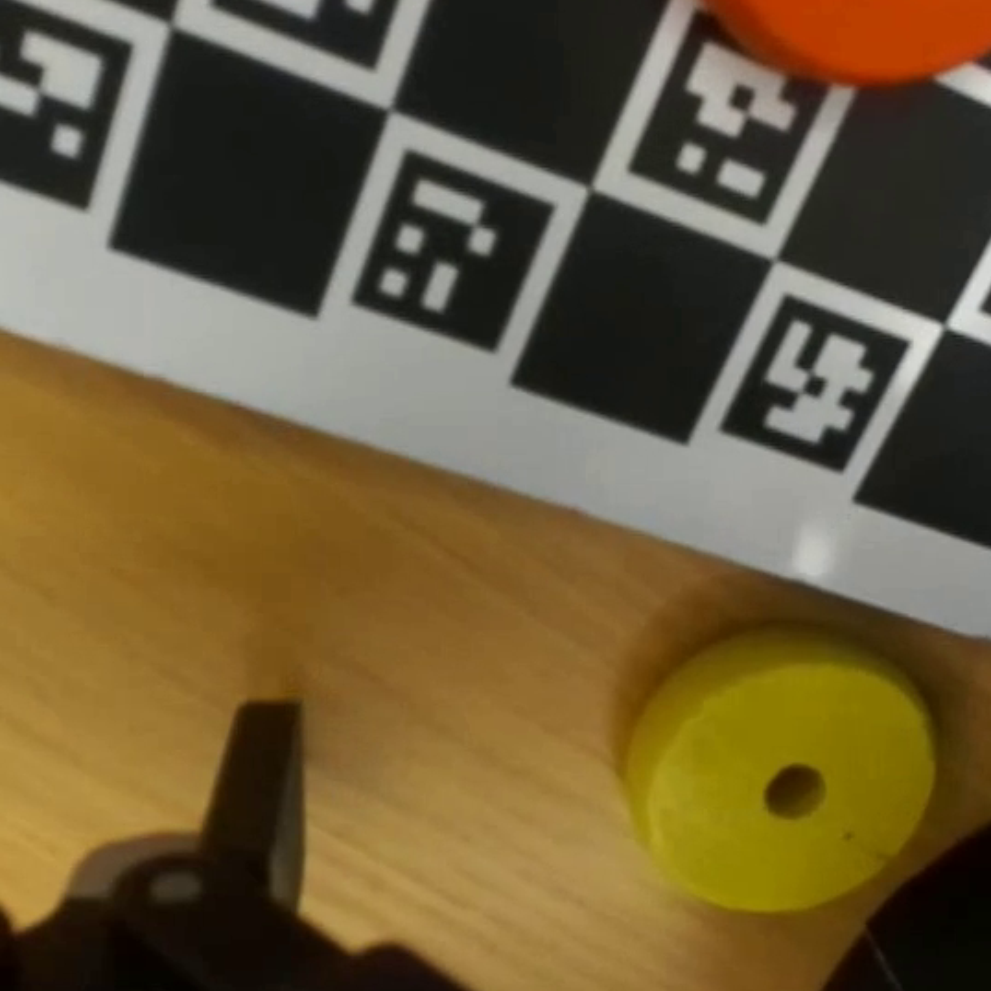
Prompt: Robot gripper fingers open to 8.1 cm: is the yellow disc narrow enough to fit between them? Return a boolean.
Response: True

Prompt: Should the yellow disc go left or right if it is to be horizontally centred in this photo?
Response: left

